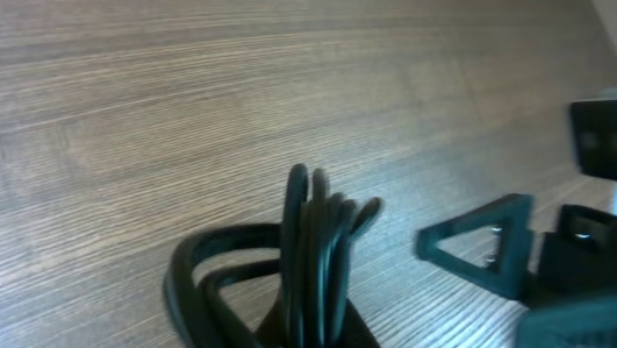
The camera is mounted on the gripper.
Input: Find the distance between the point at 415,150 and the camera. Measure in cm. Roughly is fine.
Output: 41
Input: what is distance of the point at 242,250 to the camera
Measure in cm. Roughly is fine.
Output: 29
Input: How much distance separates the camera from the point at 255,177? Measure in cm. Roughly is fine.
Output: 32
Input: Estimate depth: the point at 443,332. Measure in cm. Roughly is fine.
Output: 36
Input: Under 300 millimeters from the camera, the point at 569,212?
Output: yes
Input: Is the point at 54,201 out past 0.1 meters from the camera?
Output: yes
